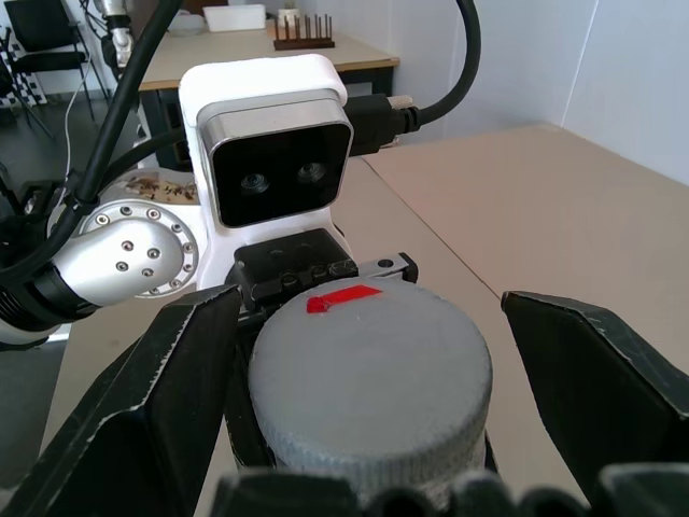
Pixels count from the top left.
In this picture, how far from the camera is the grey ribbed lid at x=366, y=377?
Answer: It's roughly 0.078m from the lens.
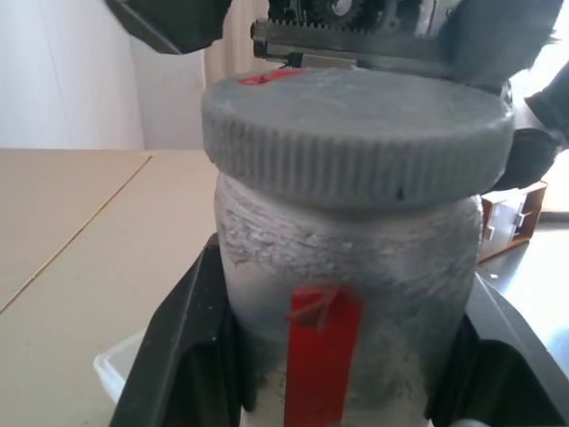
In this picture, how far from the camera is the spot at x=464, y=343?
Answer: It's roughly 0.063m from the lens.
